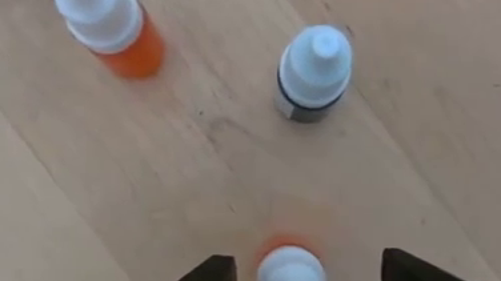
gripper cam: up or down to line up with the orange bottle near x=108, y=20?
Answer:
up
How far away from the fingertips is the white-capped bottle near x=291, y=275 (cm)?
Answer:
1.7
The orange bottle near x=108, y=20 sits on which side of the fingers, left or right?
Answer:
left
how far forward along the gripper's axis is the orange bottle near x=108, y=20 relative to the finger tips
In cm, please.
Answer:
0.9
